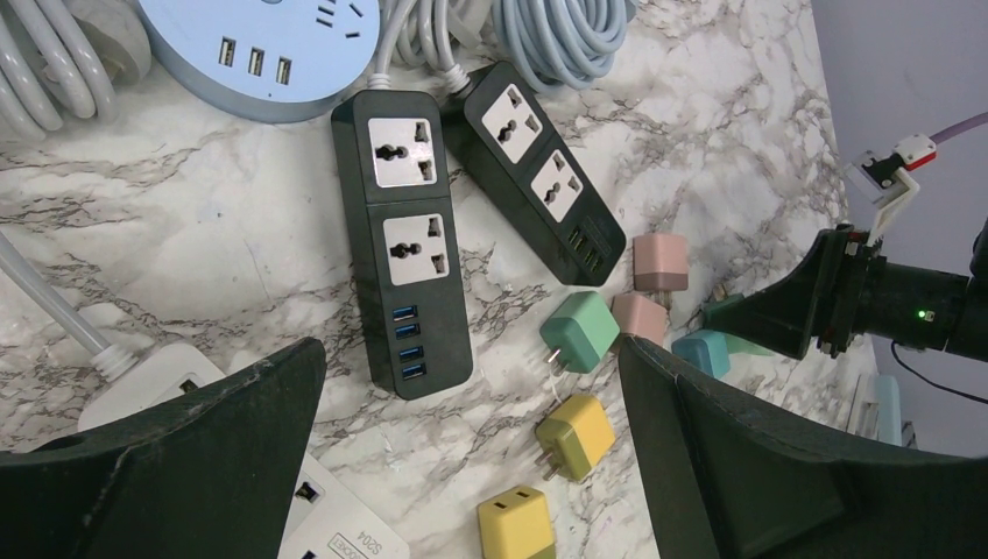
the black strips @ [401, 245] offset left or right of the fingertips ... left 1.7 inches
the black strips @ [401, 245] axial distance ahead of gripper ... 4.1 inches
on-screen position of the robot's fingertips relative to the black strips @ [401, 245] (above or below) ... below
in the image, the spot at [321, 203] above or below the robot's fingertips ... above
